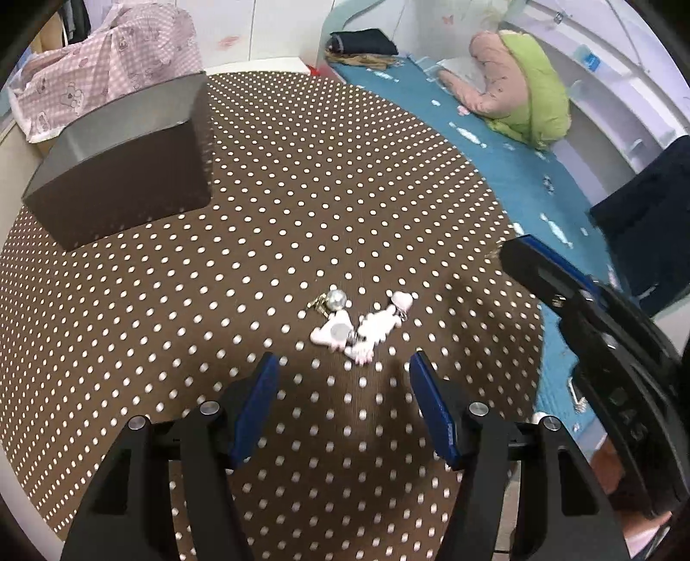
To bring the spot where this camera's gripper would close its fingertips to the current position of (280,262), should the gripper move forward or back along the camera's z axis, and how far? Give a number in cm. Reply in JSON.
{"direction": "forward", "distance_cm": 2.5}

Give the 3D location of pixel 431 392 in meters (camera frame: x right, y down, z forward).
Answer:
(0.031, 0.038, 0.089)

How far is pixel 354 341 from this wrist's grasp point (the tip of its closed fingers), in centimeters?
1.2

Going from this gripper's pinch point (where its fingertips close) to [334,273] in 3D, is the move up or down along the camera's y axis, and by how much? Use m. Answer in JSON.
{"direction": "up", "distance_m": 0.044}

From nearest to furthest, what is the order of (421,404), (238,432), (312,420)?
(238,432), (421,404), (312,420)

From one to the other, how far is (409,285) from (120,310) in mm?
187

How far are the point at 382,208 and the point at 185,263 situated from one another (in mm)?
141

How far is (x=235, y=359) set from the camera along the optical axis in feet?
0.419

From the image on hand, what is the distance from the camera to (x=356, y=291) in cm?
15.7

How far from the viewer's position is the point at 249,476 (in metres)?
0.104

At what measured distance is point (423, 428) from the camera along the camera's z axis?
0.130 meters

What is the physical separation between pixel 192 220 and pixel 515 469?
27.7 cm

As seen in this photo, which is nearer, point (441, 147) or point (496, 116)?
point (441, 147)

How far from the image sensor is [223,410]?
0.071 meters

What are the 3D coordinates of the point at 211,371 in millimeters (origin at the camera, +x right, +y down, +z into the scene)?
(-71, 43, 122)

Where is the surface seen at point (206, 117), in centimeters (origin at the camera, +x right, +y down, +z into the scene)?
(-10.5, -12.9, 14.8)

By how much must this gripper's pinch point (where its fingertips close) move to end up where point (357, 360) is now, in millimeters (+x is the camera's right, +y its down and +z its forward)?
(6, 2, 4)

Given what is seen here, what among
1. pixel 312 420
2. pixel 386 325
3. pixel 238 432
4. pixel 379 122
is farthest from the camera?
pixel 379 122

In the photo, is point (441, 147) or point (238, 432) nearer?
point (238, 432)

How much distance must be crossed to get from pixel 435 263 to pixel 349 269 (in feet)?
0.202

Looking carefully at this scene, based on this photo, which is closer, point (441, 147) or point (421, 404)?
point (421, 404)

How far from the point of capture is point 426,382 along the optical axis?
0.096 m

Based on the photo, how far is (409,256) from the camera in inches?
6.87

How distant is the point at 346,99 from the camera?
0.258 meters

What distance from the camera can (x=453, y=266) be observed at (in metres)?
0.179

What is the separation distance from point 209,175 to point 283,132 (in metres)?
0.087

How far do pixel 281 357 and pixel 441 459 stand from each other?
0.108 m
